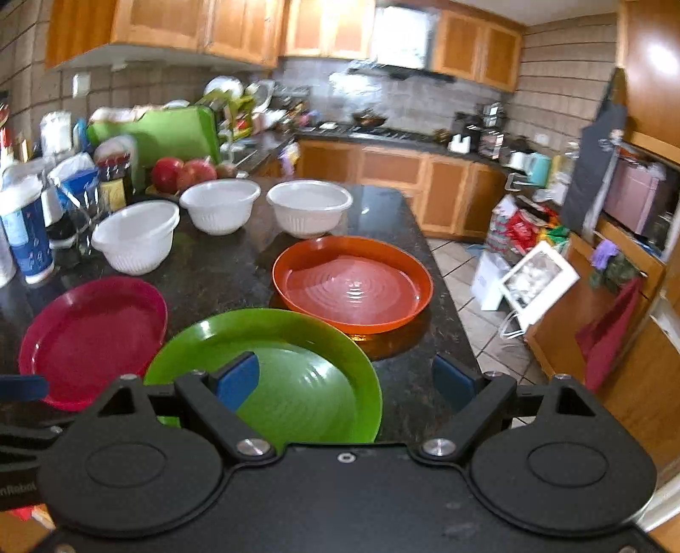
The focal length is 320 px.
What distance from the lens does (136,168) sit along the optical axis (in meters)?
0.58

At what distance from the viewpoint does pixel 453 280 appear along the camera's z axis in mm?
2377

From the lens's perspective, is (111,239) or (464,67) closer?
(111,239)

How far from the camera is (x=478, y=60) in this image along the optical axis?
2.17m

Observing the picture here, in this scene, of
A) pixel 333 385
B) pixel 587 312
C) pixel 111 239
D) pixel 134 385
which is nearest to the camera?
pixel 134 385

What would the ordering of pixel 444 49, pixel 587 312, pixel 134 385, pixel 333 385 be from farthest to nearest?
pixel 444 49, pixel 587 312, pixel 333 385, pixel 134 385

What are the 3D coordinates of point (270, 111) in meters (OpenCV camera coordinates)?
(-0.662, -1.434, 2.370)

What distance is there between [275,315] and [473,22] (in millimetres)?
3097

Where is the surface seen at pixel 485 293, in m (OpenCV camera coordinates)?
(0.955, 0.091, 2.087)

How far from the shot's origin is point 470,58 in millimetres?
2172

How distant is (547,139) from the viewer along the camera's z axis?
75.94 inches

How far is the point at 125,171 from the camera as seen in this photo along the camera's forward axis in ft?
1.39

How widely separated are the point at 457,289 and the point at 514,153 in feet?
3.74

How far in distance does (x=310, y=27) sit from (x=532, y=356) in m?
3.08

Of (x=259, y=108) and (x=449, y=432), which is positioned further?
(x=259, y=108)

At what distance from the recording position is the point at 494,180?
254.1 centimetres

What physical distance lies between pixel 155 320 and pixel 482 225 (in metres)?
2.99

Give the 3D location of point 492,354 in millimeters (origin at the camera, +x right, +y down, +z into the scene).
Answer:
(860, 440, 1734)

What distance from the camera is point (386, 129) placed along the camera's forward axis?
2796mm

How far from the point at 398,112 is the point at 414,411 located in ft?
10.29

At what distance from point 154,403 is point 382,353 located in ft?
0.80

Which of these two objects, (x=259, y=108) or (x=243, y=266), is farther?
(x=259, y=108)

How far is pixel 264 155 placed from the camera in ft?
5.25
